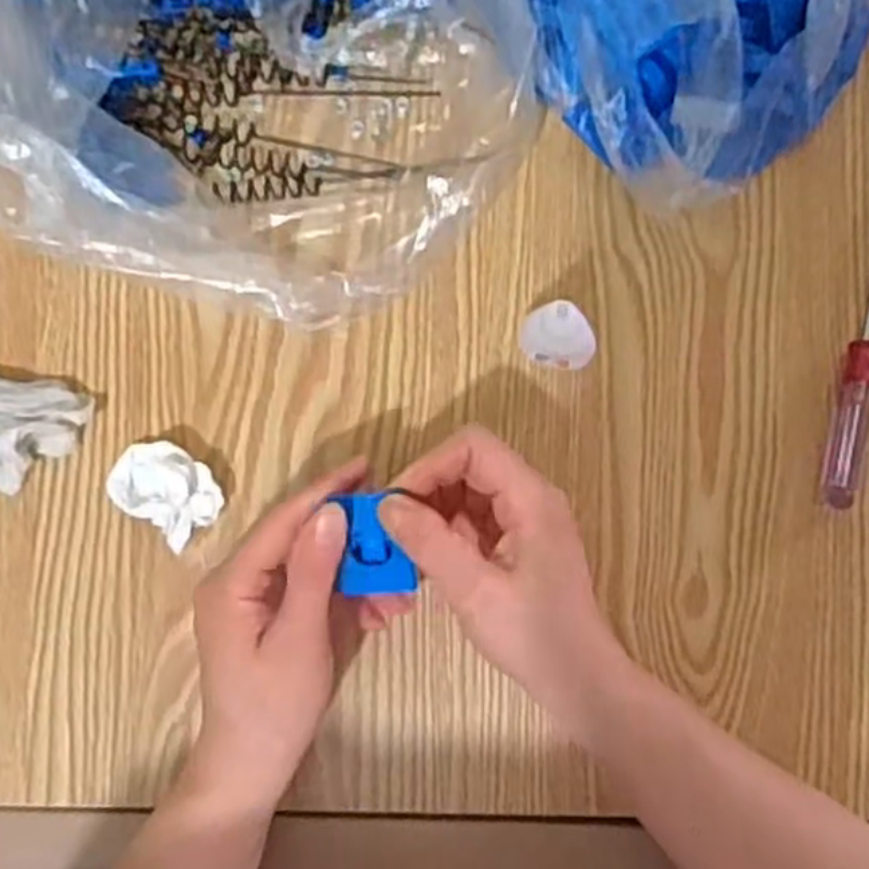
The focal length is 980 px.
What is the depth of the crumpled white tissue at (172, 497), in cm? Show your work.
Edge pixels: (122, 453), (213, 524)
True size ≈ 5.3 cm
Size in the image = sqrt((213 - 122)^2 + (524 - 453)^2) = 115 px
Depth = focal length * true size / size in the image = 980 * 5.3 / 115 = 45.2 cm
